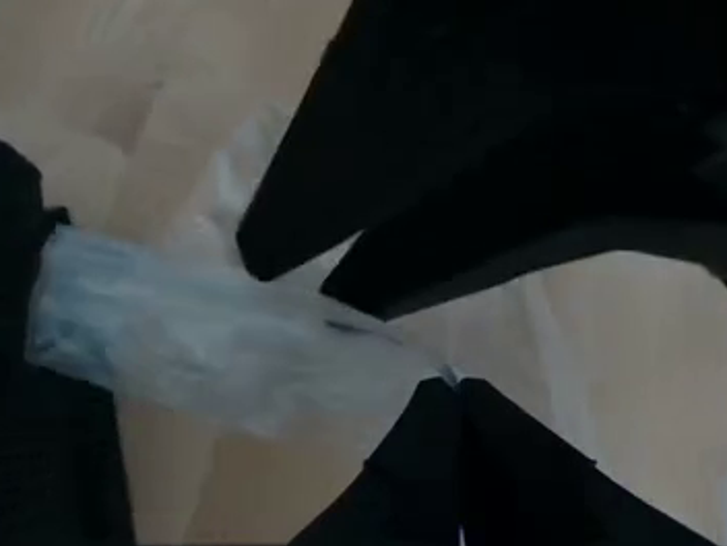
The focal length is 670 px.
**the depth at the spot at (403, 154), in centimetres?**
Approx. 9.9 centimetres

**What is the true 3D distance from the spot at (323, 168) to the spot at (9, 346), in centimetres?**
Approx. 7.0 centimetres

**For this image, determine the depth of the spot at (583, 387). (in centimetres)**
Approx. 24.2 centimetres

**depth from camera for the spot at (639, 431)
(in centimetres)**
Approx. 25.0 centimetres

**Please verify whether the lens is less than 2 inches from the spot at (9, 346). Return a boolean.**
False

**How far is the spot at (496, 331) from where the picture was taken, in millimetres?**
Approx. 229 millimetres

